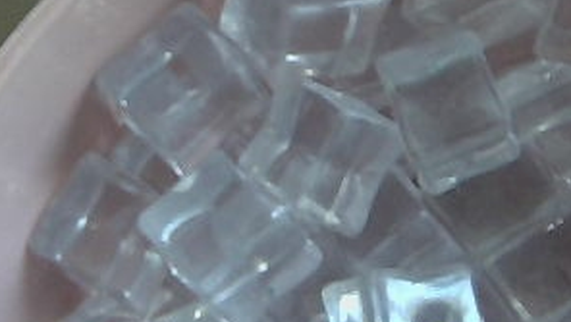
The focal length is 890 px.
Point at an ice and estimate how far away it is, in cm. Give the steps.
Position in the image: (305, 8)
Edge pixels: (227, 1), (385, 11)
Apparent span = √((385 − 227)² + (11 − 1)²) = 158 px
Actual span ≈ 3.0 cm
Distance from the camera = focal length × actual span ÷ apparent span = 890 × 3.0 ÷ 158 = 16.9 cm
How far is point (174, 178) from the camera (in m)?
0.171
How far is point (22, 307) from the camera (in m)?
0.170
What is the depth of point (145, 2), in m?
0.157
